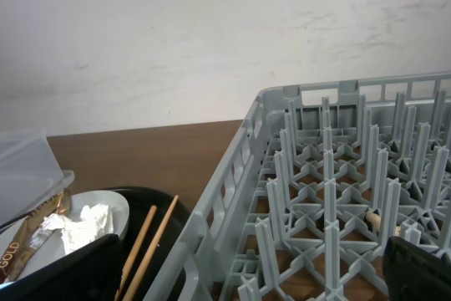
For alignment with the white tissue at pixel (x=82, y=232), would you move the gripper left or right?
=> left
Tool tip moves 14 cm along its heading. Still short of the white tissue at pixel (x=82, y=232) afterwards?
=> Yes
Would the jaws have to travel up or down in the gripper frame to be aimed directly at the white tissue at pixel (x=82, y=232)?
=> Down
